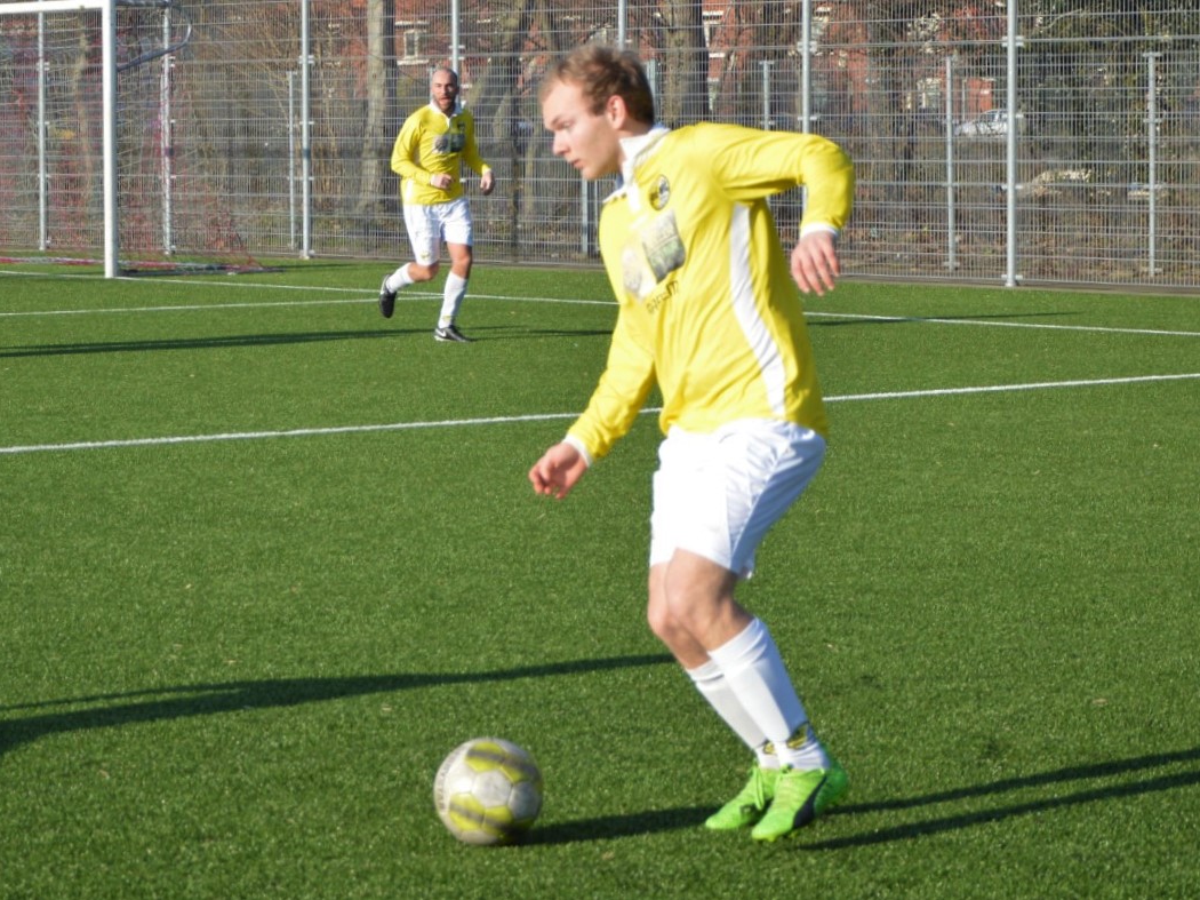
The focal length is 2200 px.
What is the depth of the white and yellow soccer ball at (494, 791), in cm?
462.9
